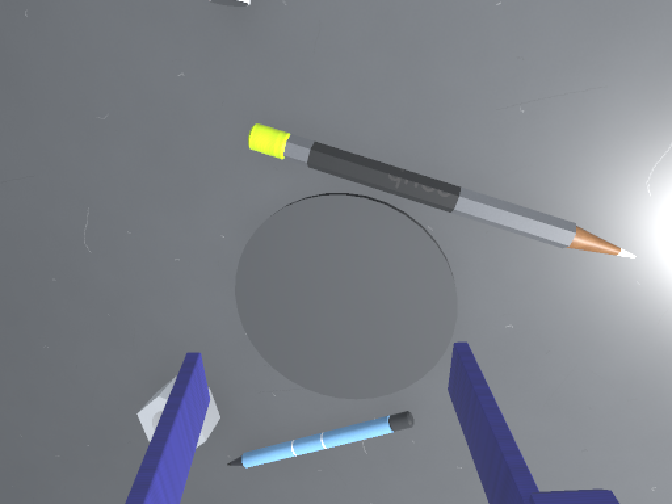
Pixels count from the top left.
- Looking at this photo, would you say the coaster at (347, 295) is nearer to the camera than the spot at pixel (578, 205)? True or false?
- false
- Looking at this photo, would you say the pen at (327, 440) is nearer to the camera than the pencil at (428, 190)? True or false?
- false
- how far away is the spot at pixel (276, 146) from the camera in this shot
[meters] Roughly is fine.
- Around 0.16m.
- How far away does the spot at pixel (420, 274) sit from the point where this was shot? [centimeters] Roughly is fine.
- Looks like 17cm.
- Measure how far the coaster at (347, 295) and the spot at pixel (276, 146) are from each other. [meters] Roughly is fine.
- Around 0.07m, point to point.
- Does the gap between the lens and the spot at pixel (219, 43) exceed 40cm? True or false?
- false
